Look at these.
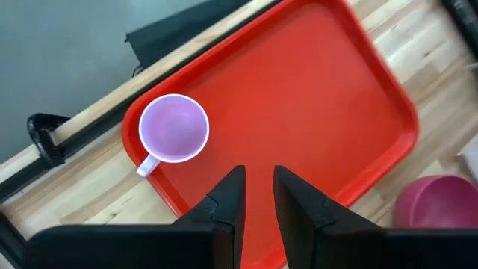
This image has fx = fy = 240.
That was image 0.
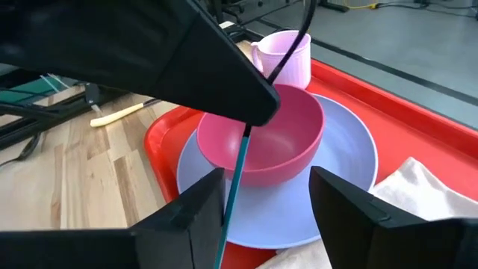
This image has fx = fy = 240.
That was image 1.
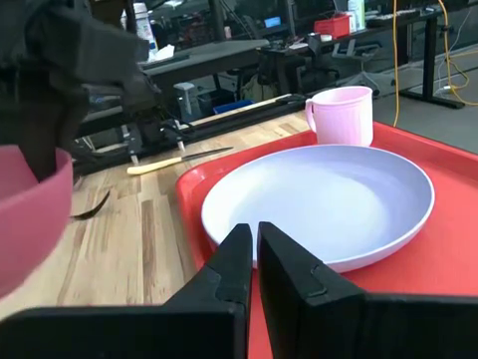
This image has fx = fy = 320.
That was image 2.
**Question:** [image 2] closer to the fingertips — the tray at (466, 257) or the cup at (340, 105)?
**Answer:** The tray.

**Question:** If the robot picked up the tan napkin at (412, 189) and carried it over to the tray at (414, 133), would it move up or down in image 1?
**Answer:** Up.

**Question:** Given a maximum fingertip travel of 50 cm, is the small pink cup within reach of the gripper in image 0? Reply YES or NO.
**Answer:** YES.

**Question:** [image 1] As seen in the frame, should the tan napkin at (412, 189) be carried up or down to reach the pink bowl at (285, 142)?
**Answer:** Up.

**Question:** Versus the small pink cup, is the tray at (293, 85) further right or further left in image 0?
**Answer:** Right.

